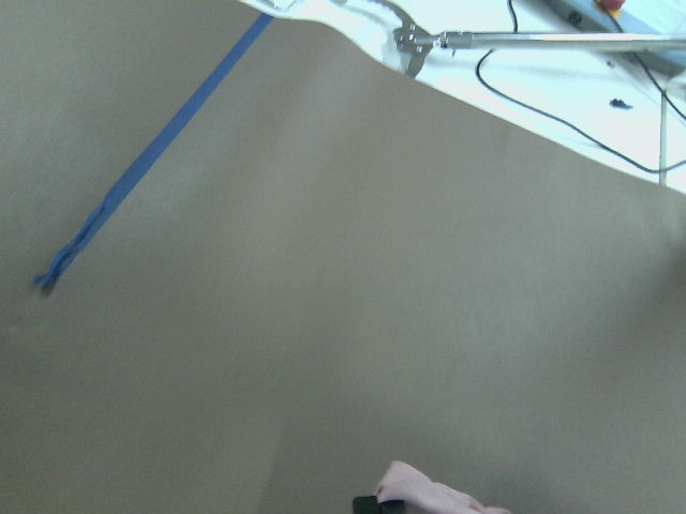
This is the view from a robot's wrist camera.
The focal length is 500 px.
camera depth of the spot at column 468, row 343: 27.6 cm
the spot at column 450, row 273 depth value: 29.7 cm
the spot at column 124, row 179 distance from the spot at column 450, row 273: 19.6 cm
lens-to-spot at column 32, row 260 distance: 24.9 cm
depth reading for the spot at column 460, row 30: 55.3 cm
